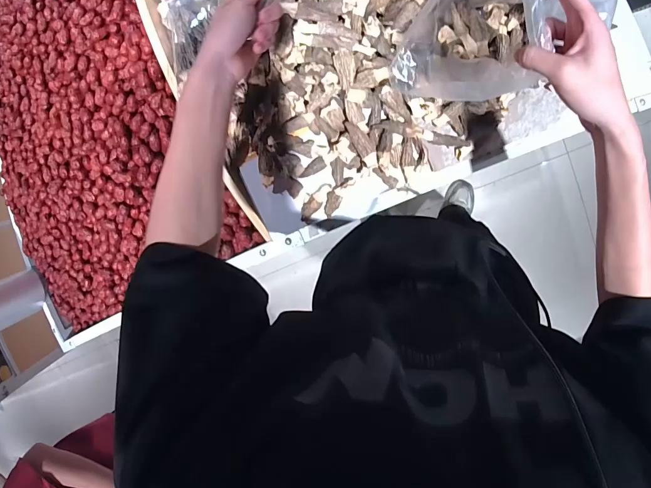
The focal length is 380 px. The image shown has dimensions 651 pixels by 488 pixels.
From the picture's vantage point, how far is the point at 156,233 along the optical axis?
1.167 feet

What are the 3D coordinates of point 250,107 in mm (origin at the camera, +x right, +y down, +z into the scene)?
(-111, -188, 508)

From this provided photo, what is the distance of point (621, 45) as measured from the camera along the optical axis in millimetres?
438

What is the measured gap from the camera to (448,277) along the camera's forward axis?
1.445ft

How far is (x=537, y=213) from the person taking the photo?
1.379m

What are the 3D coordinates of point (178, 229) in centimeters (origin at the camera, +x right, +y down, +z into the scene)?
(-14.5, -1.3, 35.5)

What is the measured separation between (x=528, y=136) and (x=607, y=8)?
24.4 cm

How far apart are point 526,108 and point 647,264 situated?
0.341 m

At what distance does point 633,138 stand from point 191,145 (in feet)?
1.254

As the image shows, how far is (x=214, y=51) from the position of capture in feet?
1.052

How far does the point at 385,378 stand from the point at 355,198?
0.367 m

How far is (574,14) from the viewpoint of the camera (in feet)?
0.669

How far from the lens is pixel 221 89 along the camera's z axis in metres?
0.344

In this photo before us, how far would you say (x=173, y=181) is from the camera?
0.346 m

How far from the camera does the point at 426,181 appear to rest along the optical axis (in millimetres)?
559

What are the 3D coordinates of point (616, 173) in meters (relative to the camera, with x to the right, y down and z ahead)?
(0.229, -0.057, 0.237)

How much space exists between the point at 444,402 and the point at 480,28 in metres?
0.415
